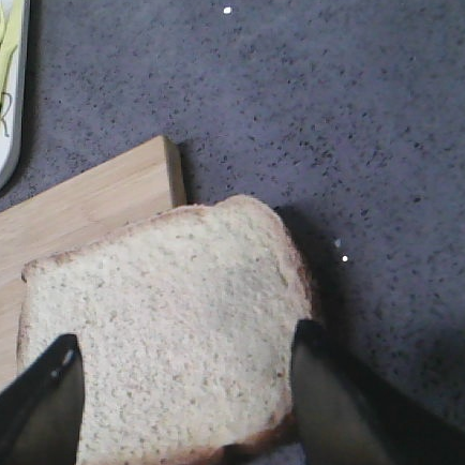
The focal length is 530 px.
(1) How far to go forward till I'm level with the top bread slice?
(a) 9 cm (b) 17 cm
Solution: (a) 9 cm
